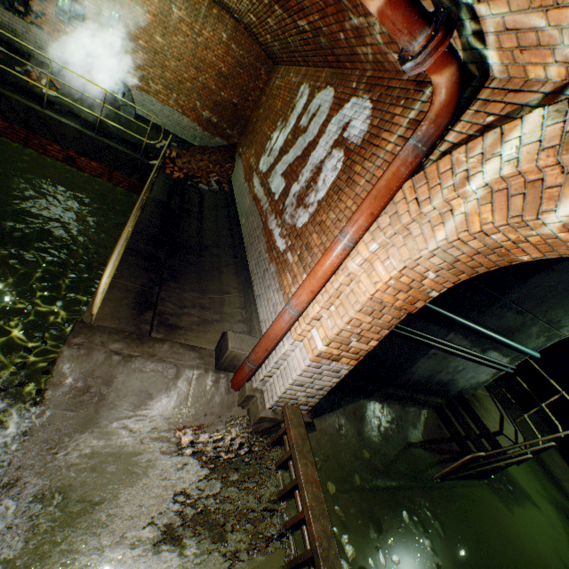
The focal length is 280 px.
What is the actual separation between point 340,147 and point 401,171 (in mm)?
1982

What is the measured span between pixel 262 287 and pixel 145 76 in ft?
30.9

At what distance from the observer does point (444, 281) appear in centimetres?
278

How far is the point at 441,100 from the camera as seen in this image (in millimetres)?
2225

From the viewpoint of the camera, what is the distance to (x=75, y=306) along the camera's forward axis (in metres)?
9.26

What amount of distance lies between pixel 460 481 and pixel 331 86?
779 cm

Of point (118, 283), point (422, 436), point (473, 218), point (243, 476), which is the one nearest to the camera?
point (473, 218)

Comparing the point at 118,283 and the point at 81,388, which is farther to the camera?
the point at 118,283

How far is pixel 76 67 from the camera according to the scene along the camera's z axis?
29.1ft

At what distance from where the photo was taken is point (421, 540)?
13.7 ft

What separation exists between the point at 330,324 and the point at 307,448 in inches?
61.4

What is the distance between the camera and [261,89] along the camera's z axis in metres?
10.4

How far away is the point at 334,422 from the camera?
4.66 metres

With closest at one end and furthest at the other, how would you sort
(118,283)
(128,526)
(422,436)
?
1. (128,526)
2. (118,283)
3. (422,436)

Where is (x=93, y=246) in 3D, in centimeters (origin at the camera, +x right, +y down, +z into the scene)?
(-693, -137, 1034)

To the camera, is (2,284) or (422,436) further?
(2,284)

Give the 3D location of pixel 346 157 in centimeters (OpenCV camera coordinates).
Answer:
(85, -175, 392)

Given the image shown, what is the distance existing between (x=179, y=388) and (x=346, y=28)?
16.8 feet

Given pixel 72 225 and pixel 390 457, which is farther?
pixel 72 225

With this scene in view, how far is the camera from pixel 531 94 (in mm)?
2037

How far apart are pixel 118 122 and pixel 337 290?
10.6 m

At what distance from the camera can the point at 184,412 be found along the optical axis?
11.4ft

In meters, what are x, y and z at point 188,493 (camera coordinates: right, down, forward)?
(-1.00, 2.19, 2.97)
